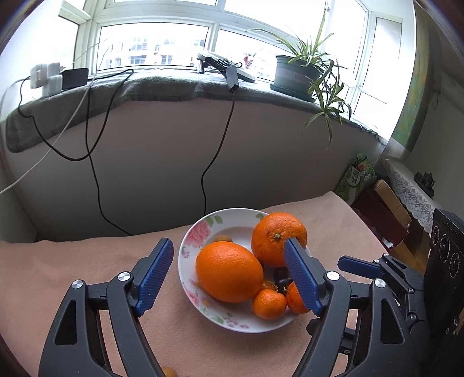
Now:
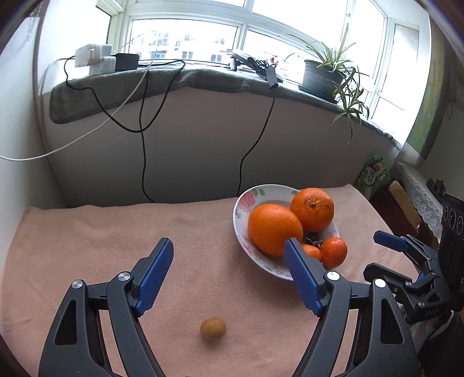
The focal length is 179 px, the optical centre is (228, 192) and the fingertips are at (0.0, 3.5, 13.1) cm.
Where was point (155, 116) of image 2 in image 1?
[97, 139]
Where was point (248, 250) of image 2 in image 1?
[194, 299]
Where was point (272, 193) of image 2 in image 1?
[232, 219]
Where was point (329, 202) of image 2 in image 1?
[299, 232]
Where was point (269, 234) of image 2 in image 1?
[217, 282]
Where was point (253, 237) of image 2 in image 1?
[202, 282]
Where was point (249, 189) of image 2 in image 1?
[203, 218]
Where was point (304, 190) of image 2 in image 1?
[269, 217]
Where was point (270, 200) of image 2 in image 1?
[229, 229]
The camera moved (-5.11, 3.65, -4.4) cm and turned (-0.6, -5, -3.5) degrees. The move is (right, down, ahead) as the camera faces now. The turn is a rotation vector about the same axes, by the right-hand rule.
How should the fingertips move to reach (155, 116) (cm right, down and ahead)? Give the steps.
In image 1: (97, 139)
Lens distortion: too large to triangulate
Depth by eye ≈ 27.6 cm
Right of the camera ≈ -13.0 cm
Down from the camera ≈ -13.6 cm
Offset = (right, down, depth) − fingertips = (-13.0, -13.6, 27.6) − (0.0, 3.5, 13.1) = (-13.0, -17.1, 14.5) cm
If I closed now, would that point be between the fingertips? no
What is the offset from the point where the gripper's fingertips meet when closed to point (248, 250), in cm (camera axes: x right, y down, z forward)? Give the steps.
In image 1: (194, 299)
Lens distortion: too large to triangulate
Depth by eye ≈ 20.5 cm
Right of the camera ≈ 2.4 cm
Down from the camera ≈ 6.9 cm
Offset = (right, down, depth) − fingertips = (2.4, 6.9, 20.5) − (0.0, 3.5, 13.1) = (2.4, 3.4, 7.4) cm
If I closed now, would that point be between the fingertips? no
